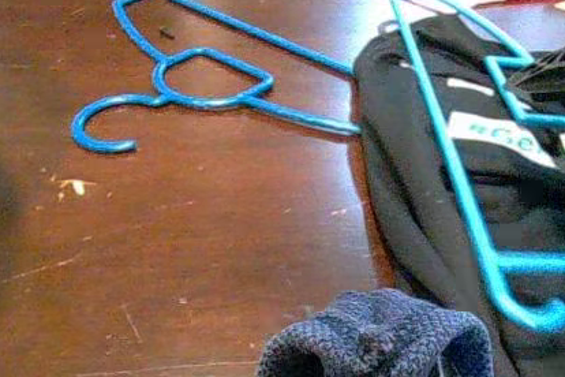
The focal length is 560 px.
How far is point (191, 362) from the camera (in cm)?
22.7
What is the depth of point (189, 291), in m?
0.253
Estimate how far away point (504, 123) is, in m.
0.308
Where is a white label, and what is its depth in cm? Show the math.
Location: (466, 126)
Endpoints: (450, 119), (541, 147)
Size in pixels = sqrt((541 - 450)^2 + (147 - 119)^2) = 95 px
True size ≈ 5.2 cm
Depth = focal length * true size / size in pixels = 560 * 5.2 / 95 = 30.7 cm
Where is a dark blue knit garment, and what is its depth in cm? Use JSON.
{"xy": [377, 342], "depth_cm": 8.0}
